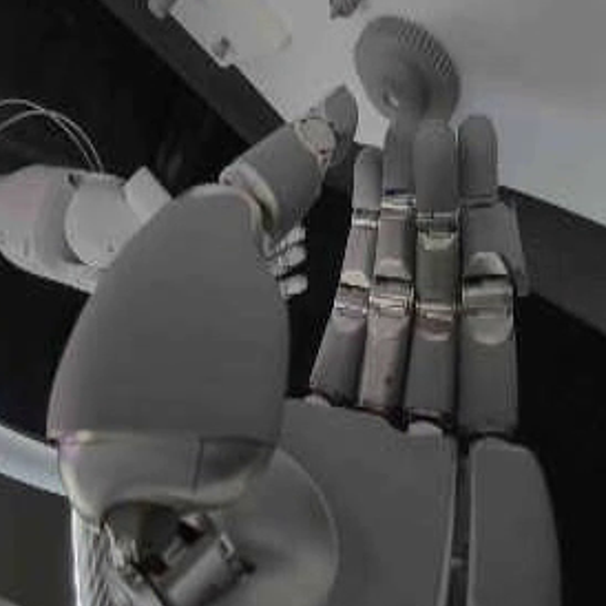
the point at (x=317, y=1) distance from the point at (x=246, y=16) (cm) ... 7.3
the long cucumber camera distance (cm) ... No long cucumber in this image
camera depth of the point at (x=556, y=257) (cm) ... 18.2
